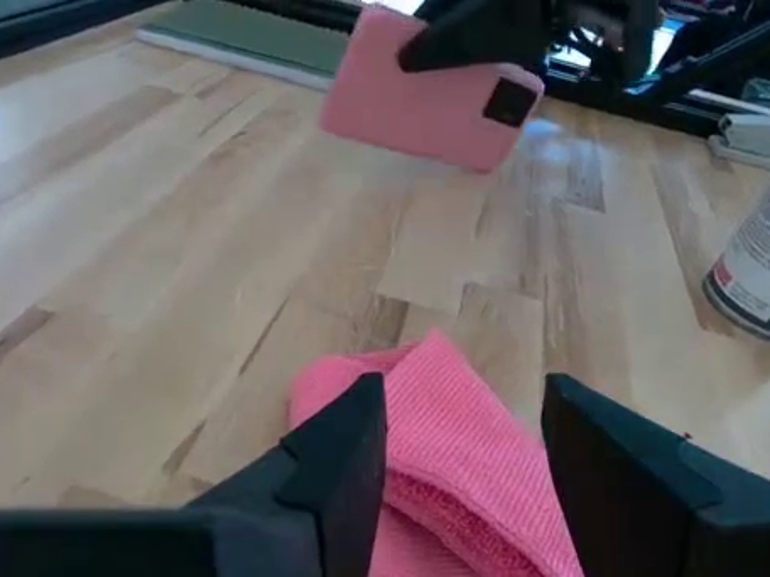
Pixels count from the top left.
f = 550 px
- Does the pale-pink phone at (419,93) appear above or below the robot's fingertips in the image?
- above
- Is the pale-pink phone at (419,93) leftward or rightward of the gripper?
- left
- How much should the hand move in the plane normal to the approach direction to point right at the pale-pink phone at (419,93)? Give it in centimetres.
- left 1.1cm, up 6.4cm
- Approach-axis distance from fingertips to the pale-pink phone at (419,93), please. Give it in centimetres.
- 23.5cm
